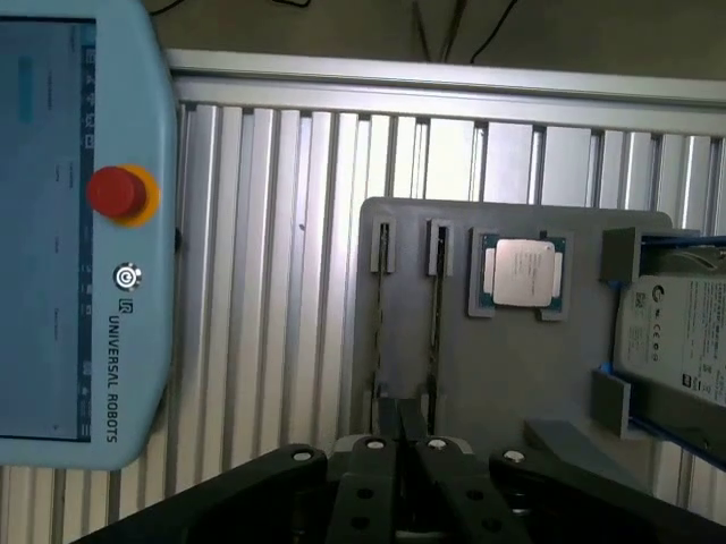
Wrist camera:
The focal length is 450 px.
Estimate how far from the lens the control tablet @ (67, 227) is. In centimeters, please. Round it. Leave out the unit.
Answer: 27
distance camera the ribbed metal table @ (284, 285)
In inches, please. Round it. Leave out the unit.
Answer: 12
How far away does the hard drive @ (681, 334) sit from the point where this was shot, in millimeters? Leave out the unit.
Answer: 231
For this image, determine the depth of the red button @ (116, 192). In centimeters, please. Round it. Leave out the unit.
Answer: 25
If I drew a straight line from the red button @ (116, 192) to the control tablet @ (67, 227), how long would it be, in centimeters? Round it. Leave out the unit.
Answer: 5
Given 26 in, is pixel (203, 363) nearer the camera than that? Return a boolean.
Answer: true
